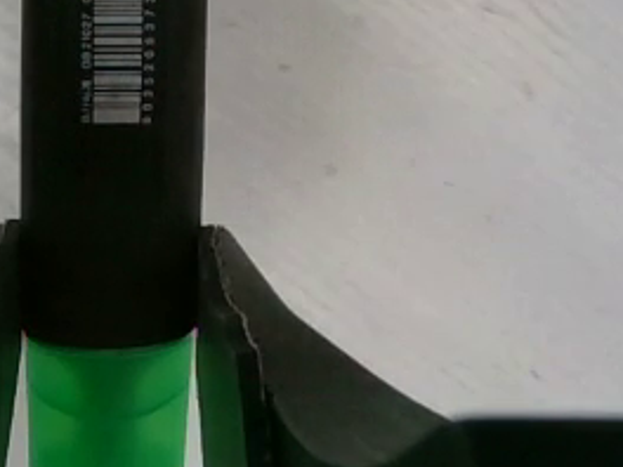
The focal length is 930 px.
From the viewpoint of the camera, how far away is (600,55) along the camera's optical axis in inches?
7.63

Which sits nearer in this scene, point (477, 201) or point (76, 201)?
point (76, 201)

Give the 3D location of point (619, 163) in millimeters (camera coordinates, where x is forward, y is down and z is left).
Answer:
(203, -15, -62)

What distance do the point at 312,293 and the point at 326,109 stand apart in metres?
0.04

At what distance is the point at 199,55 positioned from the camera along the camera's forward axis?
0.13 meters

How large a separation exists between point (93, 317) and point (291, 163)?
0.07 m

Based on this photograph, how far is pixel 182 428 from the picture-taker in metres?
0.15

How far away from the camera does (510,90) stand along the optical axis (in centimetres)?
19.4

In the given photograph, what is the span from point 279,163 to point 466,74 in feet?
0.14

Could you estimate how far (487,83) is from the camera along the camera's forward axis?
19.3cm

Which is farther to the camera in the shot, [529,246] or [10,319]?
[529,246]

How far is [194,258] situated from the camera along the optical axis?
0.456 feet

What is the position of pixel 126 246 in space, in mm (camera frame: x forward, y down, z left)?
(131, 2, 26)

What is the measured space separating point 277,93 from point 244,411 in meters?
0.12

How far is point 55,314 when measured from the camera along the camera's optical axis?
0.13 m

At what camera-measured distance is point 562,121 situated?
0.20 metres

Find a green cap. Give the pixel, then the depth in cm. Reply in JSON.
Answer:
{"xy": [107, 430], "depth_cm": 14.3}

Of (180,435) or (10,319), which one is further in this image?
(180,435)
